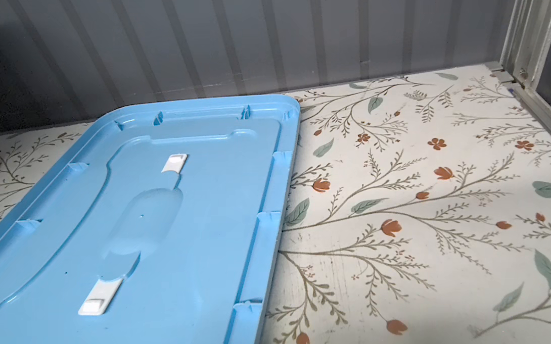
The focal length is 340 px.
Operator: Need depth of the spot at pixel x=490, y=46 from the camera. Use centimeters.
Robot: 42.6 centimeters.
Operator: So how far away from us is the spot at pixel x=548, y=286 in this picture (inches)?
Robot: 7.3 inches.
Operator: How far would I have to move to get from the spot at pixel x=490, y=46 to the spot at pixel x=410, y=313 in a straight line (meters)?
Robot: 0.387 meters.
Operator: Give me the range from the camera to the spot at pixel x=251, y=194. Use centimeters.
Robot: 30.1 centimeters.
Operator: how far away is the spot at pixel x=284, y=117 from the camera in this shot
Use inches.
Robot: 15.0 inches.
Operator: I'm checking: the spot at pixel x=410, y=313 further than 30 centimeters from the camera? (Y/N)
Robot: N.
